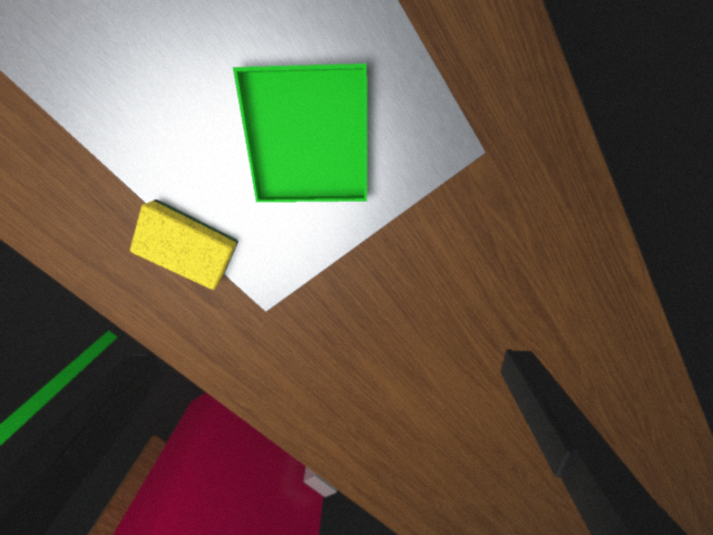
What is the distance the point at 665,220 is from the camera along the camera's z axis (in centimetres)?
128.4

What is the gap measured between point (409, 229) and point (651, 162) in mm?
1380

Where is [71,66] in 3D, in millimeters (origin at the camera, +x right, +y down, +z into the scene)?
(-278, -197, 304)

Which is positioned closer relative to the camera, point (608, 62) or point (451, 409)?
point (451, 409)

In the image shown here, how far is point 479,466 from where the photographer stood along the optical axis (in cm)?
58.1

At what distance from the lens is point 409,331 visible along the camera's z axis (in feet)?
1.45

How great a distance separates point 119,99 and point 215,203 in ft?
0.43

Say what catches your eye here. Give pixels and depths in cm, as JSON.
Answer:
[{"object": "sponge", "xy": [182, 243], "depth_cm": 36.0}, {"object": "tray", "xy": [305, 132], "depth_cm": 32.3}]

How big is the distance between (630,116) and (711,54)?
0.874ft

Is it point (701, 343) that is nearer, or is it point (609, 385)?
point (609, 385)

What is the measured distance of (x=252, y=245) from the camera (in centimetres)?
38.7

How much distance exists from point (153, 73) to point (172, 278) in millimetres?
235

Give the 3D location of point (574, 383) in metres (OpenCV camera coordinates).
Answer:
(0.337, 0.180, 0.481)

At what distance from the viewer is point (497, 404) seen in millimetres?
505

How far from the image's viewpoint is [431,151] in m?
0.33

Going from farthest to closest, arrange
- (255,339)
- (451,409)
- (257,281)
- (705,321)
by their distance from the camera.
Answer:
(705,321) > (451,409) > (255,339) > (257,281)

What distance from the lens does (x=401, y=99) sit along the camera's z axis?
311 millimetres

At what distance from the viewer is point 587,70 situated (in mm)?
1055
